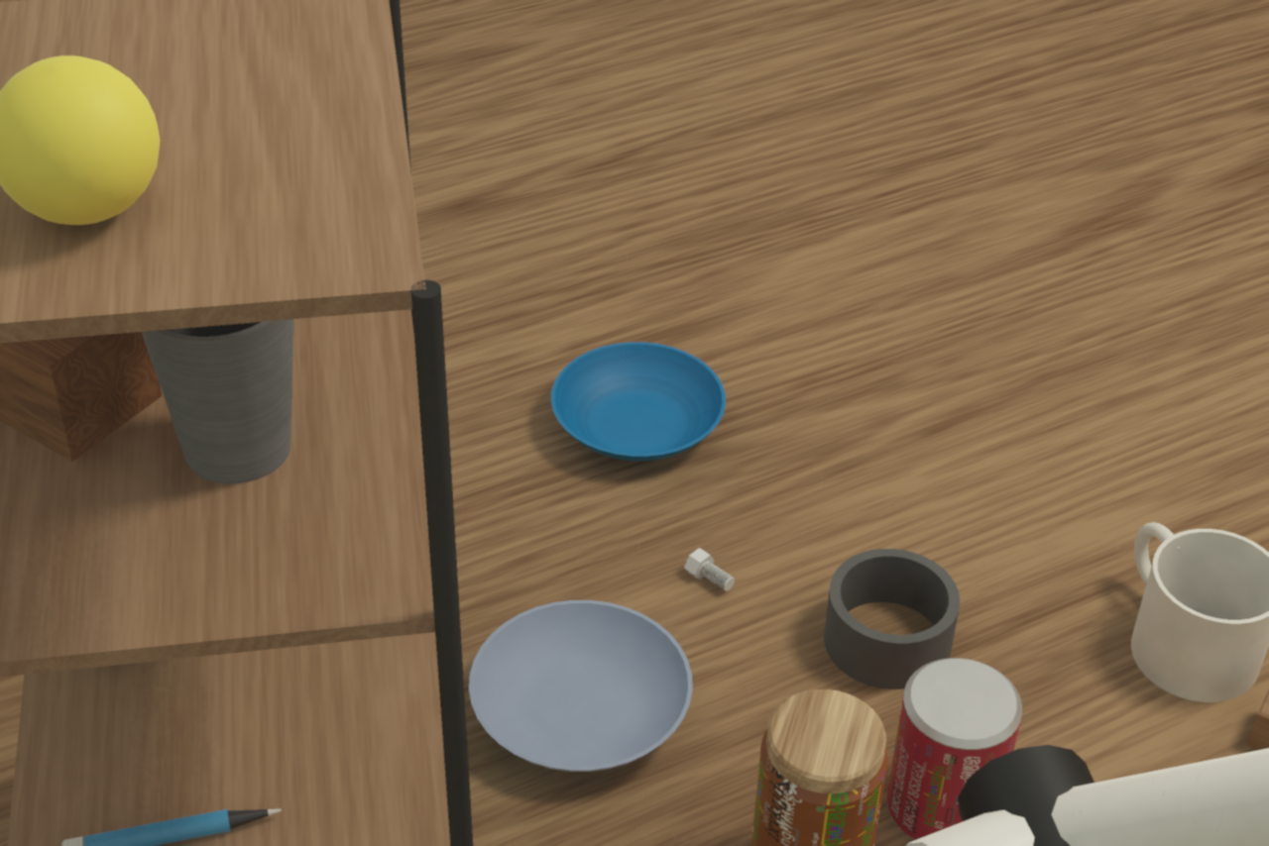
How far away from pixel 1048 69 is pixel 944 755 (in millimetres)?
998

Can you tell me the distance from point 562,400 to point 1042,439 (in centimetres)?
38.6

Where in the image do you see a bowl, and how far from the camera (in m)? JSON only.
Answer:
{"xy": [637, 400], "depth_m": 1.594}

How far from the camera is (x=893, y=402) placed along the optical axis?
5.266 feet

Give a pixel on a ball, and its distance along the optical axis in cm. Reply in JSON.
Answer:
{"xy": [75, 141], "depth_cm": 75.2}

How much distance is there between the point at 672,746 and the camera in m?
1.33

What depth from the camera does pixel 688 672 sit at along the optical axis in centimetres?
134.2

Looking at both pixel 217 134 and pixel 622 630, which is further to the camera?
pixel 622 630

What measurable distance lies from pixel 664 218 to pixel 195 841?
2.964 feet

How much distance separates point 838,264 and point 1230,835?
0.98 metres

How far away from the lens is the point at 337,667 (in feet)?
3.67

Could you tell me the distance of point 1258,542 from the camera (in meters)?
1.49

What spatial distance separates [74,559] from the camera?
36.13 inches

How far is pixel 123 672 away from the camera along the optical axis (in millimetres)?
1113

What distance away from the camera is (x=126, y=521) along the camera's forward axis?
3.074ft

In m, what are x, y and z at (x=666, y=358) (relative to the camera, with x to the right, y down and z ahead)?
(0.026, -0.053, 1.605)

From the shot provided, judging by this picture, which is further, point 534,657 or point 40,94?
point 534,657

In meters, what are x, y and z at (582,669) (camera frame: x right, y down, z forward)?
(-0.037, 0.173, 1.378)

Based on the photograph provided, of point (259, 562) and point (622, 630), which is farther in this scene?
point (622, 630)
